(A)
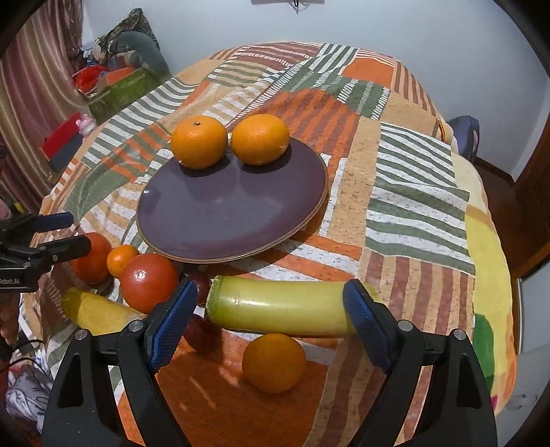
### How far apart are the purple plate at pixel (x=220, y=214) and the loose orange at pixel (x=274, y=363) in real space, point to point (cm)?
13.5cm.

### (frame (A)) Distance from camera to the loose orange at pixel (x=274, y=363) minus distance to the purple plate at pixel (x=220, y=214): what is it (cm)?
-9.4cm.

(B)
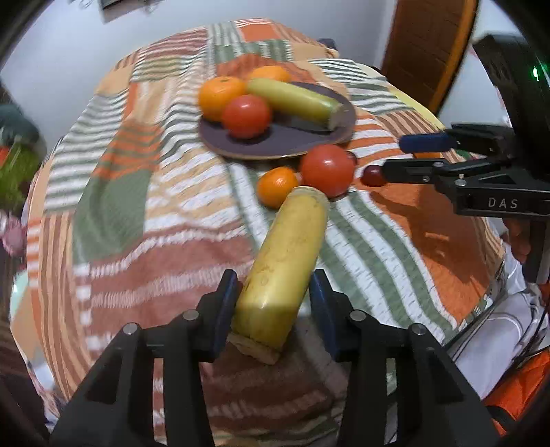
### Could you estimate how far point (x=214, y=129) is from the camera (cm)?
22.6cm.

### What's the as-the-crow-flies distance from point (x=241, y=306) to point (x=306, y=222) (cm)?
6.1cm.

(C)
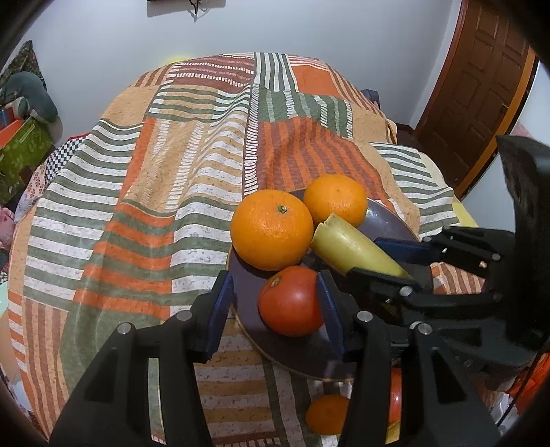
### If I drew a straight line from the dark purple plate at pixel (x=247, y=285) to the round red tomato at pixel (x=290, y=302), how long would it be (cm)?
4.9cm.

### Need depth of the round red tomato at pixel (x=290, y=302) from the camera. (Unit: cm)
12.3cm.

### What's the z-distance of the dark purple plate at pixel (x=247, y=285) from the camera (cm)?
16.1cm.

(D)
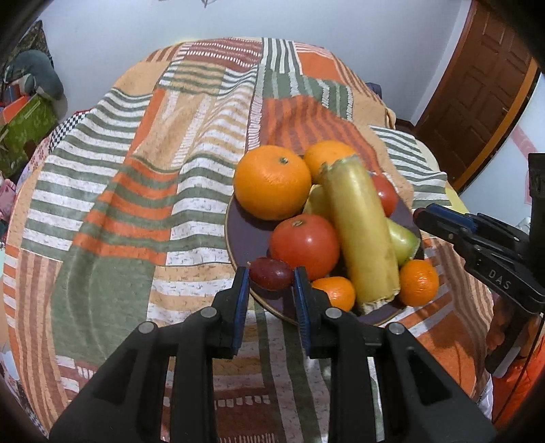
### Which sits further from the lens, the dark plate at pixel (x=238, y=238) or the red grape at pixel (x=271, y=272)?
The dark plate.

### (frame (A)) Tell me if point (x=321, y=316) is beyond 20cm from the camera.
No.

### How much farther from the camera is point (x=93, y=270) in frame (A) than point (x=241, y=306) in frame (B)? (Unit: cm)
3.9cm.

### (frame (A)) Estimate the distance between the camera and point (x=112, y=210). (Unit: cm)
21.5cm.

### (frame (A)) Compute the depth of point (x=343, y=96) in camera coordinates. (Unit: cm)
31.3cm.

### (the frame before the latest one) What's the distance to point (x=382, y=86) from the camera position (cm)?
131.5cm.

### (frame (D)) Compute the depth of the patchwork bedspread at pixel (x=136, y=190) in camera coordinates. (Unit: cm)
18.0cm.

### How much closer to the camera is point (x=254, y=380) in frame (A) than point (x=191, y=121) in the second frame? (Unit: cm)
14.5cm.

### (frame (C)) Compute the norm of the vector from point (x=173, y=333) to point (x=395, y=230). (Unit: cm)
22.1cm.

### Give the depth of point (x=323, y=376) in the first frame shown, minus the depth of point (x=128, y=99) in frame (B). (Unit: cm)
-18.0cm.

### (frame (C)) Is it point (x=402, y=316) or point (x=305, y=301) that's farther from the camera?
Point (x=305, y=301).

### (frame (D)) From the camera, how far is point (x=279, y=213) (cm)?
16.5cm.

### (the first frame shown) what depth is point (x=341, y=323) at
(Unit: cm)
11.2cm.

